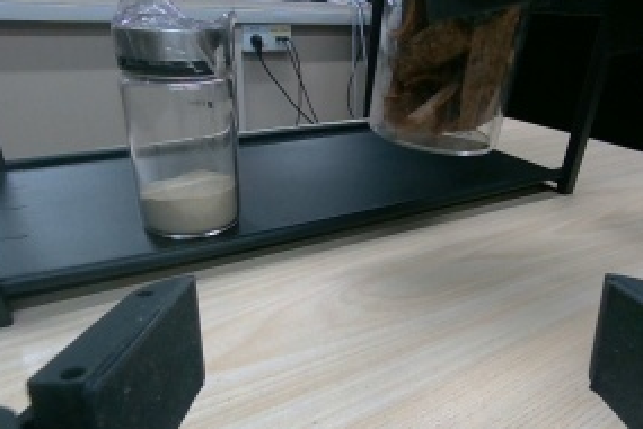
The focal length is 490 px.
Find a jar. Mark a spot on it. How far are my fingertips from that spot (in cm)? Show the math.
Where the fingertips would meet: pixel (397, 296), depth ≈ 11.4 cm
Jar: pixel (447, 57), depth ≈ 20.9 cm
Ahead = object depth - fingertip depth = 20.9 - 11.4 = 9.5 cm
Right of the fingertips ≈ 3.0 cm
Down from the fingertips ≈ -9.6 cm
Total distance = √(ahead² + right² + down²) = √(9.5² + 3.0² + (-9.6)²) = 13.8 cm
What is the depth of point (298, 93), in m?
1.792
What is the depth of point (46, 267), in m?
0.241
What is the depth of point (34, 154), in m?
1.415
